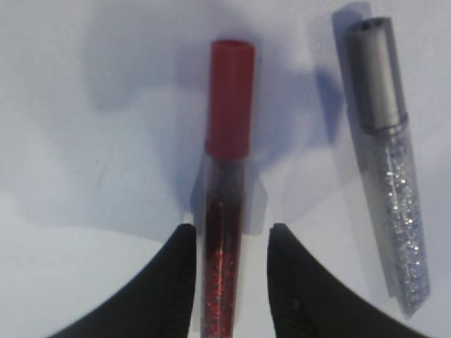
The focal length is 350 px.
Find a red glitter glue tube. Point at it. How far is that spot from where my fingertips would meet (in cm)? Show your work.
Where the fingertips would meet: at (232, 248), depth: about 12.0 cm
Red glitter glue tube: at (232, 56), depth: about 9.2 cm
Forward = object depth - fingertip depth = 9.2 - 12.0 = -2.8 cm
Right of the fingertips: about 0.0 cm
Down from the fingertips: about -5.9 cm
Straight-line distance = sqrt(forward^2 + right^2 + down^2) = sqrt((-2.8)^2 + 0.0^2 + (-5.9)^2) = 6.5 cm
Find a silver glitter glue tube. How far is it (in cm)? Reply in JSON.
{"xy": [370, 39], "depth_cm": 9.4}
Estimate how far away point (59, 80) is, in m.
0.099
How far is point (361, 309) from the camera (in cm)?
7.1
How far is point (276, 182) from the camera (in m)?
0.124
